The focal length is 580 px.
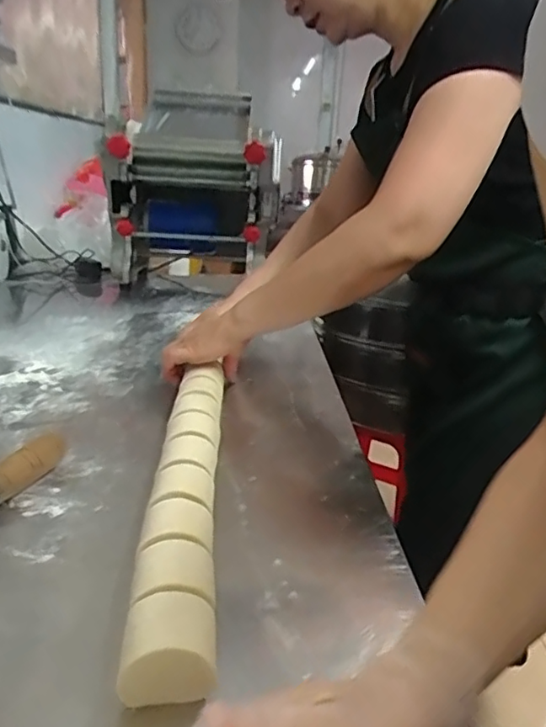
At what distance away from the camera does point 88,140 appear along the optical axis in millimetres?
2295

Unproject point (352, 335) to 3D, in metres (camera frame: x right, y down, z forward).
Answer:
(0.191, -0.068, 1.387)

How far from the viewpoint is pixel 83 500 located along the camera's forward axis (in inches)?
20.05

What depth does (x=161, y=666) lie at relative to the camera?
1.028 feet

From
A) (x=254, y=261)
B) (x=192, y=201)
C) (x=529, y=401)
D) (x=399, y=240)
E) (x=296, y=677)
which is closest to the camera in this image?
(x=296, y=677)

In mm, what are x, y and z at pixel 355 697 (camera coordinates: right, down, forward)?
(34, 136, 236)

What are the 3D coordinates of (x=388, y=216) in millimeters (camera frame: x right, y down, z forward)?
(122, -156, 613)

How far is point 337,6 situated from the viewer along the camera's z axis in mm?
735

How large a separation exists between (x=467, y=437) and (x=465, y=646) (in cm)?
56.3

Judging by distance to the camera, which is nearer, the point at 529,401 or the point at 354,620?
the point at 354,620

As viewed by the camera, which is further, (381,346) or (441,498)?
(381,346)

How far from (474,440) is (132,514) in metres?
0.50

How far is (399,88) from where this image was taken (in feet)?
2.46

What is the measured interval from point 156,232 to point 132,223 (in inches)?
3.86

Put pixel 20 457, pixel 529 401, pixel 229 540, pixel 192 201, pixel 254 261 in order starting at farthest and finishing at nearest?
1. pixel 192 201
2. pixel 254 261
3. pixel 529 401
4. pixel 20 457
5. pixel 229 540

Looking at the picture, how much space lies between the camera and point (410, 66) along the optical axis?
2.392 feet

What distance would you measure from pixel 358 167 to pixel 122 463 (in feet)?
2.07

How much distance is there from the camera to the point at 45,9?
1.89 meters

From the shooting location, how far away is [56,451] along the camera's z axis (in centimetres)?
54.2

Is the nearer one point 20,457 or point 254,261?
point 20,457

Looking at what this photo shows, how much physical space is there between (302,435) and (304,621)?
269mm

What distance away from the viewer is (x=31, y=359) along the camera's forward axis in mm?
834

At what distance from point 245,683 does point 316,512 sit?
0.16m
